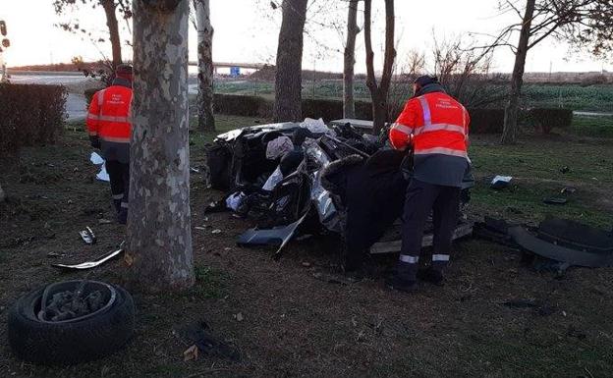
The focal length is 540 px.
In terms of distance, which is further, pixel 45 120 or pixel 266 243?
pixel 45 120

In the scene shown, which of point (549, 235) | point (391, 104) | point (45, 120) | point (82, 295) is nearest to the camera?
point (82, 295)

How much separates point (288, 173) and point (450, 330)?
2753mm

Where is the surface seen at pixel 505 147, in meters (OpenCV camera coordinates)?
(6.50, -1.35, 17.80)

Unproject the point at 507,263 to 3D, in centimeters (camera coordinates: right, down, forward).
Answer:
(203, 75, 550)

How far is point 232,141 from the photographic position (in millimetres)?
7422

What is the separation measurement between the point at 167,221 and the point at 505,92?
2235 centimetres

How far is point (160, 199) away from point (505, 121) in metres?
17.1

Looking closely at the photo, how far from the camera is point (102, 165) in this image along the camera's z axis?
919 centimetres

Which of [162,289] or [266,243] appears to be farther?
[266,243]

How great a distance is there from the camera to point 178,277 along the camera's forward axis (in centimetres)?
402

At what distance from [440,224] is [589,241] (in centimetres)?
185

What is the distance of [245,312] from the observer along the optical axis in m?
3.96

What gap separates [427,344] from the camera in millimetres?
3727

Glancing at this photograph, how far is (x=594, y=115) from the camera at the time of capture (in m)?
29.3

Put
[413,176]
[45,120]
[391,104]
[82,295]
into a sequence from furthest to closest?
[391,104] → [45,120] → [413,176] → [82,295]

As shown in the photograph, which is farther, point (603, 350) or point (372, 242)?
point (372, 242)

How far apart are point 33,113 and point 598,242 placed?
9.48 meters

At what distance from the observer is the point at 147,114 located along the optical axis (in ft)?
12.5

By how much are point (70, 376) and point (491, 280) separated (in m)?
3.64

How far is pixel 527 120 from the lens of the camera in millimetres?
23156

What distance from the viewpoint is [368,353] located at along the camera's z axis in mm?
3531

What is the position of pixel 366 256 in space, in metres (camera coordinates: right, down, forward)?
(0.59, 0.66, 5.34)
